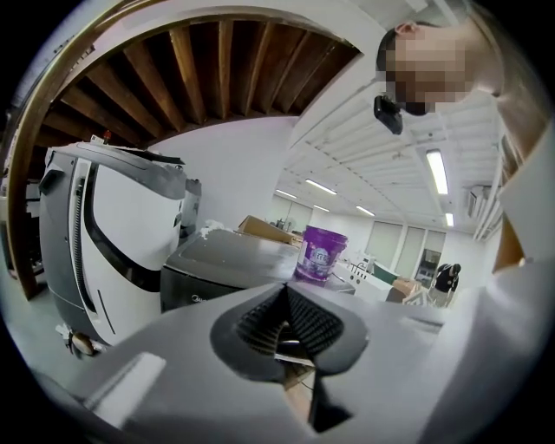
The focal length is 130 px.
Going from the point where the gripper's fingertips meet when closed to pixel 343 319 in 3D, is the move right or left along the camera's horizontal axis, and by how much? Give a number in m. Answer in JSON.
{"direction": "right", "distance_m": 0.025}

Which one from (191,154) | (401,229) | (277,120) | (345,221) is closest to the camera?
(191,154)

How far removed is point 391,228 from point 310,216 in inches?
163.38

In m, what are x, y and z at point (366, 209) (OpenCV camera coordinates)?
(3.532, -0.414, 4.794)

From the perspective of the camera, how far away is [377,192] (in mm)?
3135

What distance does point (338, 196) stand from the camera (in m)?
4.638

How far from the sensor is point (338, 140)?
195.1 cm

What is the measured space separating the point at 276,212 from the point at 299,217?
4.473 feet

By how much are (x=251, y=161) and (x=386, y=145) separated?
206.4 centimetres

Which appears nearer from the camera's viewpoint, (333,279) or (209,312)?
(209,312)

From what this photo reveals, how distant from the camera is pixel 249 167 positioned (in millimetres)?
1551

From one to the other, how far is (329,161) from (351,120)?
51.41 inches

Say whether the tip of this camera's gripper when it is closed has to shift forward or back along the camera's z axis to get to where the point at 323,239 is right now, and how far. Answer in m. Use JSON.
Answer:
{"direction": "forward", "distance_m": 0.295}

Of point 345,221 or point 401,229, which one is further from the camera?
point 345,221

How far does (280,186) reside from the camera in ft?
18.694

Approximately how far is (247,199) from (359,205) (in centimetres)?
472.4

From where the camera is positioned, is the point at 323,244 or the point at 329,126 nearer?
the point at 323,244

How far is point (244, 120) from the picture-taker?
1380mm

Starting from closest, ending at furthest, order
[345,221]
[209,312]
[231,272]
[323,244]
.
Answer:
1. [209,312]
2. [231,272]
3. [323,244]
4. [345,221]

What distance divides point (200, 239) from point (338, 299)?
476mm

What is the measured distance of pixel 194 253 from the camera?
31.0 centimetres

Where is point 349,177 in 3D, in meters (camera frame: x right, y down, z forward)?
(1.766, -1.079, 3.010)

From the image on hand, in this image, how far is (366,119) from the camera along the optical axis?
1.276 metres

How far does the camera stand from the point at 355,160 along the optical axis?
2307mm

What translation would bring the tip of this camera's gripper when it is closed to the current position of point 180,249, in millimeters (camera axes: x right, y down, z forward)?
(-279, 28, 187)

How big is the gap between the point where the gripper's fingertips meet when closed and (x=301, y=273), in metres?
0.357

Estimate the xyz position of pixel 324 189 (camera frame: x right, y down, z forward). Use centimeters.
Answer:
(149.9, -102.4, 424.2)
